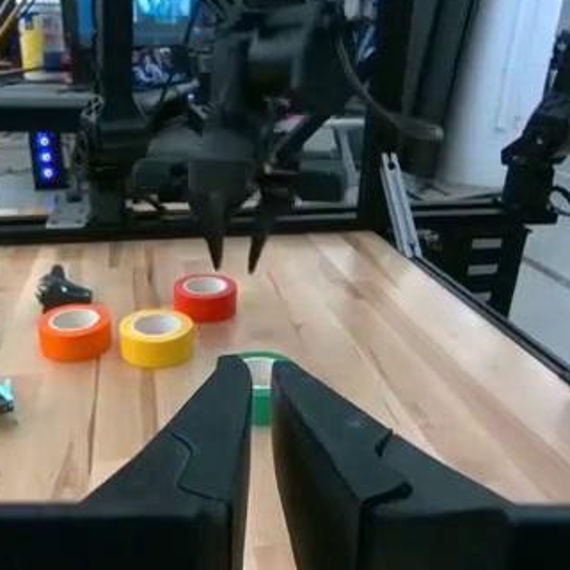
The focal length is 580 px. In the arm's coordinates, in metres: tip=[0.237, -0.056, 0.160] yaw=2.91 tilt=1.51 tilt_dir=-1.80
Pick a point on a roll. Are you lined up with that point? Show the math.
Roll: at (205, 293)
Spot straight below the gripper: below the picture
Gap right in the picture ~ -0.013 m
Gap up in the picture ~ 0.399 m
Picture right, in the arm's axes = (cos(yaw), sin(yaw)) = (cos(2.91), sin(2.91)) = (-0.973, 0.230)
Picture up, in the arm's axes = (-sin(yaw), cos(yaw)) = (-0.230, -0.973)
Move = gap right * picture right + gap up * picture up = -0.013 * (-0.973, 0.230) + 0.399 * (-0.230, -0.973) = (-0.079, -0.391) m
Goal = tip + move = (0.237, -0.056) + (-0.079, -0.391) = (0.158, -0.447) m
Length of the move = sqrt((-0.079)**2 + (-0.391)**2) = 0.399 m
Lined up (within 0.02 m)? 0.399 >= 0.02, so no
